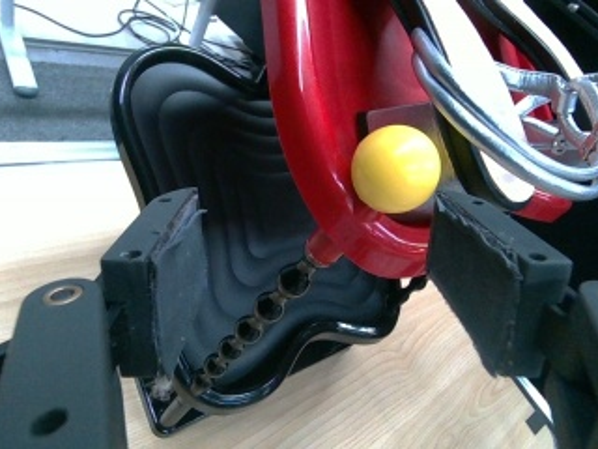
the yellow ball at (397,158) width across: 1.2 inches
